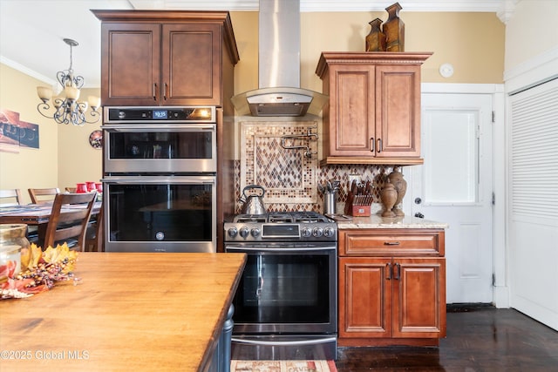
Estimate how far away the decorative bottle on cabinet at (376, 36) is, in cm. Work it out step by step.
Endpoints: (376, 18), (376, 51)
Real size: about 30.4 cm
Size in pixels = 51 - 18 = 33 px
Focal length: about 280 px
Distance from the camera = focal length * real size / size in pixels = 280 * 30.4 / 33 = 257.9 cm
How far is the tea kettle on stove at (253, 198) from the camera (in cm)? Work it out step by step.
Endpoints: (252, 184), (252, 215)
Real size: about 26.9 cm
Size in pixels = 215 - 184 = 31 px
Distance from the camera = focal length * real size / size in pixels = 280 * 26.9 / 31 = 243.0 cm
